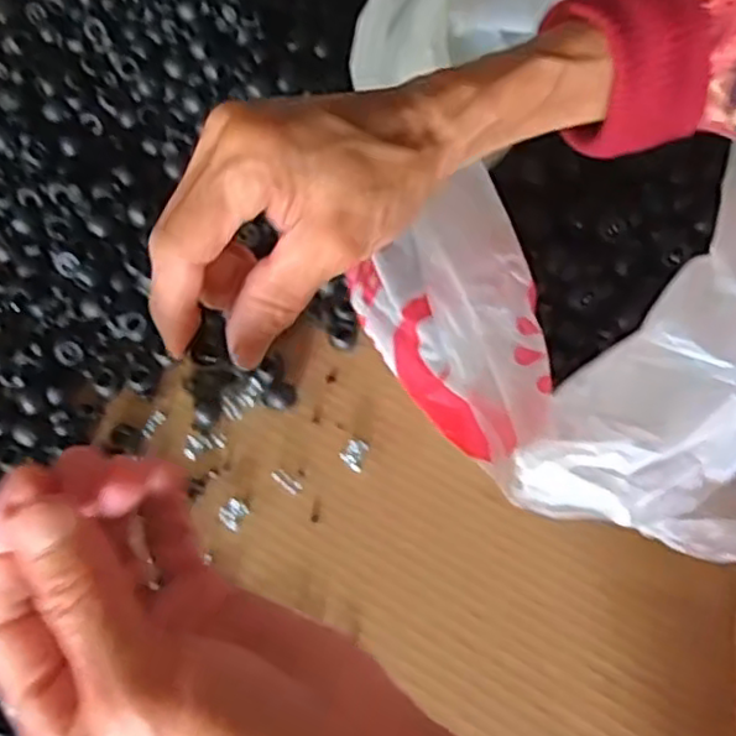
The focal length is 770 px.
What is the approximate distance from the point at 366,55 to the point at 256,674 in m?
0.29

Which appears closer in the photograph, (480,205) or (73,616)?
(73,616)

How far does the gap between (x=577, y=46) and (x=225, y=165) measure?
136 mm

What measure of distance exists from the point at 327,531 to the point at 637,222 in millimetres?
203

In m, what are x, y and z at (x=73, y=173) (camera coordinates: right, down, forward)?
(-0.157, -0.103, 0.392)

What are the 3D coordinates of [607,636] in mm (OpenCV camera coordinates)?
(102, 113, 361)

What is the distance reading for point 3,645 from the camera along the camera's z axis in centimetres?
20.7

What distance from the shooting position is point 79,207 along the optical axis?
383 millimetres

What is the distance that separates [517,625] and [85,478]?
8.50 inches

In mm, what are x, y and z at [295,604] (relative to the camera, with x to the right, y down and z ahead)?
(-33, 103, 359)

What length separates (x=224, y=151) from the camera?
0.22m

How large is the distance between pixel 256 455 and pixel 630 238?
0.20 m

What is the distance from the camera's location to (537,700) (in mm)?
351

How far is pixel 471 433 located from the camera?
0.32 metres

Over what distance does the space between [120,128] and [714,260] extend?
0.30m

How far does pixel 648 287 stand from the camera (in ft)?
1.18

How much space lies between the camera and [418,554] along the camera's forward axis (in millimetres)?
370

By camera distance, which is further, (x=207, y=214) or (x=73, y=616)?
(x=207, y=214)

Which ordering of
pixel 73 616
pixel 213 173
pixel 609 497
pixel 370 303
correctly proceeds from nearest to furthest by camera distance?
pixel 73 616 < pixel 213 173 < pixel 609 497 < pixel 370 303

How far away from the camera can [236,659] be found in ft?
0.67

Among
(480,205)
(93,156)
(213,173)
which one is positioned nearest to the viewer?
(213,173)

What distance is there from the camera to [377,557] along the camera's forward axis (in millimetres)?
368

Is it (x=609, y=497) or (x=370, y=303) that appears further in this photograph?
(x=370, y=303)
